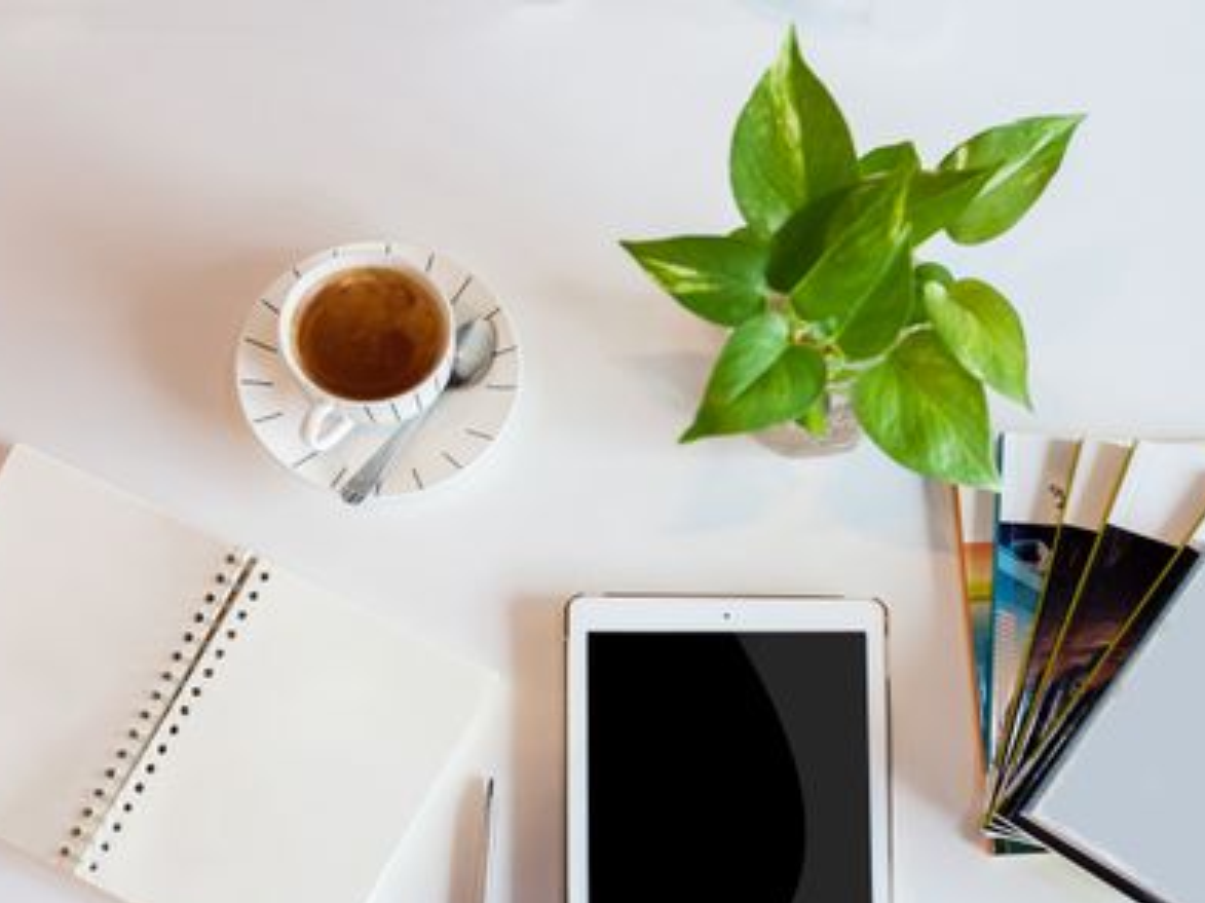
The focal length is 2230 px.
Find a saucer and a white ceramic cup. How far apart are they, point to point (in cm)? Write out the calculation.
Saucer: pixel (442, 423), depth ≈ 118.3 cm
White ceramic cup: pixel (349, 411), depth ≈ 114.4 cm
Gap across the image ≈ 4.4 cm
Depth gap = 118.3 - 114.4 = 3.9 cm
Straight-line distance = √(gap across the image² + depth gap²) = √(4.4² + 3.9²) = 5.9 cm
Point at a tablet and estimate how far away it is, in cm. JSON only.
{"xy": [728, 805], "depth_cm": 117.7}
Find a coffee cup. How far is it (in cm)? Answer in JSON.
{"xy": [365, 343], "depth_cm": 117.2}
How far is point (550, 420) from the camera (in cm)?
121.5
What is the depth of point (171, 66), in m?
1.23
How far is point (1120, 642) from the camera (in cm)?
118.4
